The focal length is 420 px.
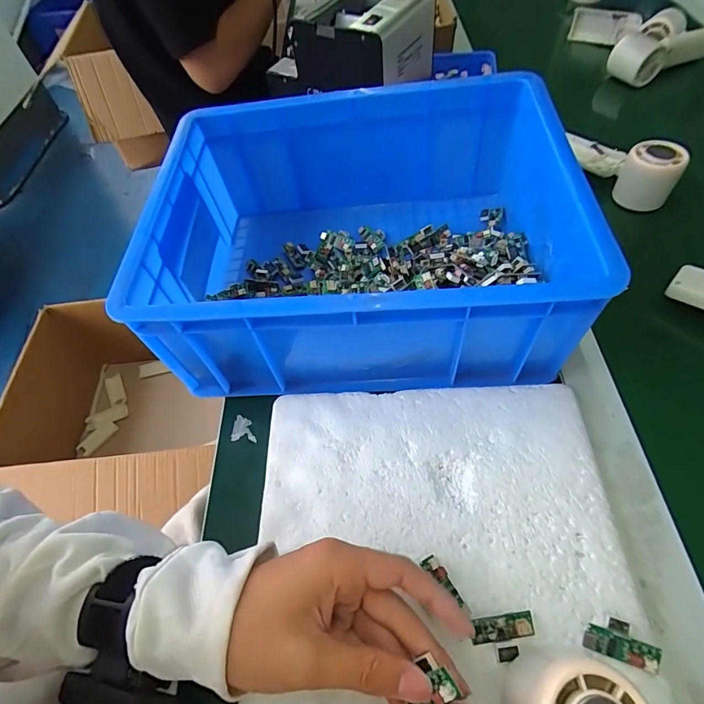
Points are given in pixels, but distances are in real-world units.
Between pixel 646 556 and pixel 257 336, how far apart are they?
0.31 m

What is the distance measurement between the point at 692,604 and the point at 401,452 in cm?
20.6

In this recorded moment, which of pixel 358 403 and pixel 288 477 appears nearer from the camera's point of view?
pixel 288 477

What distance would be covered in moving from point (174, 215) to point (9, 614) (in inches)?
11.66

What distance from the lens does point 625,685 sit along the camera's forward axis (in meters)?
0.20

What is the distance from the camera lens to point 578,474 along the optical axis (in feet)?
1.00

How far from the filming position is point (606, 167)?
1.575 ft

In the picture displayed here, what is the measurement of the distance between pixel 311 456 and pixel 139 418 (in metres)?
0.95

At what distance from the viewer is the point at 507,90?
381 millimetres

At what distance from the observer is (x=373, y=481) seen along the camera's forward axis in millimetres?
317

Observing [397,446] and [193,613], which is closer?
[193,613]

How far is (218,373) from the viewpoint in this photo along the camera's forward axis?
35.5 centimetres

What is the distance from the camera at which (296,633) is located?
0.21 metres

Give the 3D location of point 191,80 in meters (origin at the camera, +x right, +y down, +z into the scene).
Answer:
(-0.283, -0.480, 0.738)

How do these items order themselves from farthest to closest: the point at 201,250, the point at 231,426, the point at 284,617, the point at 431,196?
the point at 431,196 > the point at 201,250 > the point at 231,426 > the point at 284,617

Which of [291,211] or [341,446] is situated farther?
[291,211]

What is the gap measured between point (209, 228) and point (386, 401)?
10.18 inches

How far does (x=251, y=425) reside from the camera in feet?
1.20

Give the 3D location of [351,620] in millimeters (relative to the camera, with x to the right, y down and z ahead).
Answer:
(0, 157, 244)

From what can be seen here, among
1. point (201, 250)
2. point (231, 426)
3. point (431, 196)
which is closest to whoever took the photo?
point (231, 426)

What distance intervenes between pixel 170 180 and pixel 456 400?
11.91 inches

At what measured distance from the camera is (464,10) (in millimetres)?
1063

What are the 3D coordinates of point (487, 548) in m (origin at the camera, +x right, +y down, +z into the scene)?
(0.092, 0.134, 0.285)
